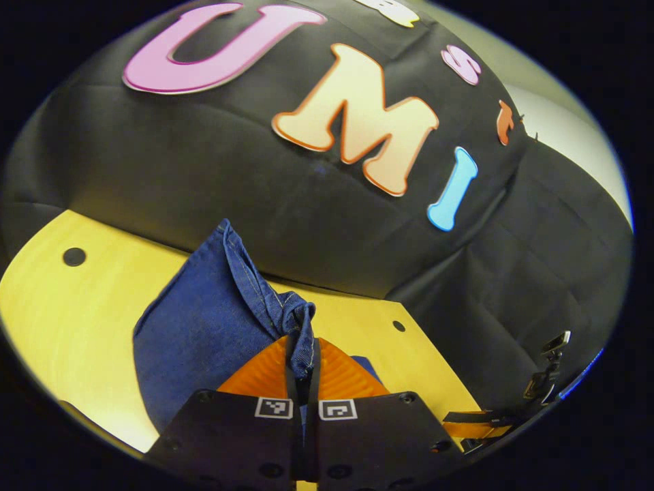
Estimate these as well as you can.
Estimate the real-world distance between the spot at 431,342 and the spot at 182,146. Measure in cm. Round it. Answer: 81 cm
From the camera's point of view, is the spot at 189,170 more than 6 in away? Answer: yes
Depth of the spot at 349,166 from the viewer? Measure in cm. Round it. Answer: 32 cm
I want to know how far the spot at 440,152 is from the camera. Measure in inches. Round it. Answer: 13 in
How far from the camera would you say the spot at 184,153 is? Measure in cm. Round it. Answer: 23 cm
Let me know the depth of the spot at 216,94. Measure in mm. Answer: 191 mm
